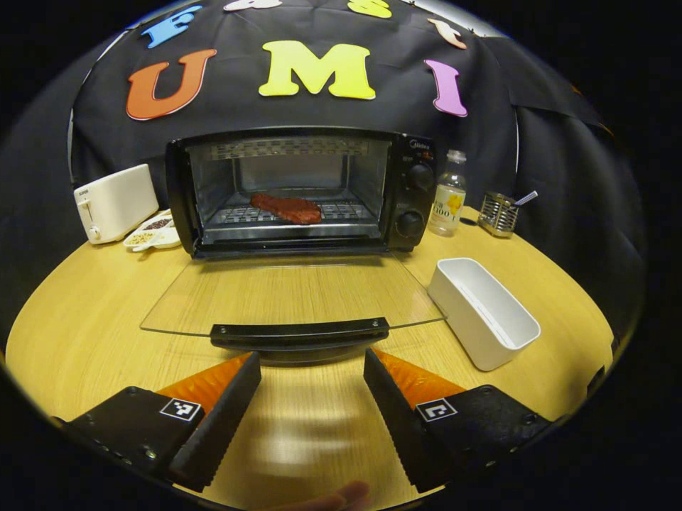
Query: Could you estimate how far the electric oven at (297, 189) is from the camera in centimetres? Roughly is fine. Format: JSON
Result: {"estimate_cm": 45}
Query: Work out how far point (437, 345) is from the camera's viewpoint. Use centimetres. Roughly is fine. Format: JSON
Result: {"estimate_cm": 19}
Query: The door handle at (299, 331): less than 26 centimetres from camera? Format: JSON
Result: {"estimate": true}
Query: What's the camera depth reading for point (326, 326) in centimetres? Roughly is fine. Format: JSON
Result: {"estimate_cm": 16}
